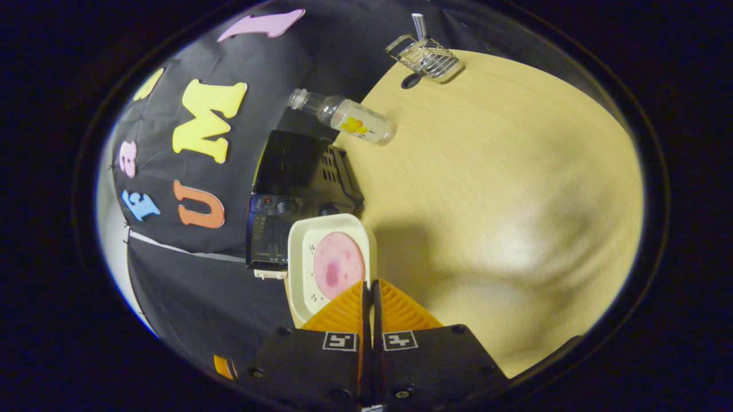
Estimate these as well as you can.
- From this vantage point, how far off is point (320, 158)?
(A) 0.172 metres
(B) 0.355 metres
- (B) 0.355 metres
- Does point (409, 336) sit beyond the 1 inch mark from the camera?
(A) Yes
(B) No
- (A) Yes
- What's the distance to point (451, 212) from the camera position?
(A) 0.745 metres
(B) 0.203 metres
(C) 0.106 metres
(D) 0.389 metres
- (B) 0.203 metres
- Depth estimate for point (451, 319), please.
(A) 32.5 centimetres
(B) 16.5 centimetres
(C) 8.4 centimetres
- (B) 16.5 centimetres
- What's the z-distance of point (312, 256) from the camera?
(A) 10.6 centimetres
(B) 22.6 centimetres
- (B) 22.6 centimetres
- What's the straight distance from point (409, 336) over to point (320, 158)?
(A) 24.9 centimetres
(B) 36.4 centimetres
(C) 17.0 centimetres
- (B) 36.4 centimetres
